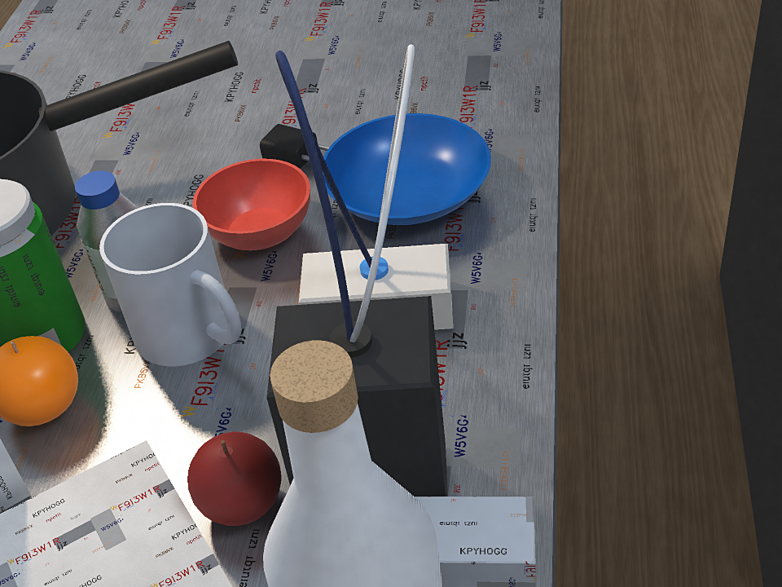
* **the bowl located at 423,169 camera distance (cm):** 96.0
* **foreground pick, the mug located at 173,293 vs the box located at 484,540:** box
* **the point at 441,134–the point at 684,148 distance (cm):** 149.3
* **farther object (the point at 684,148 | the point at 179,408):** point at 684,148
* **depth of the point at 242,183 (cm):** 94.0
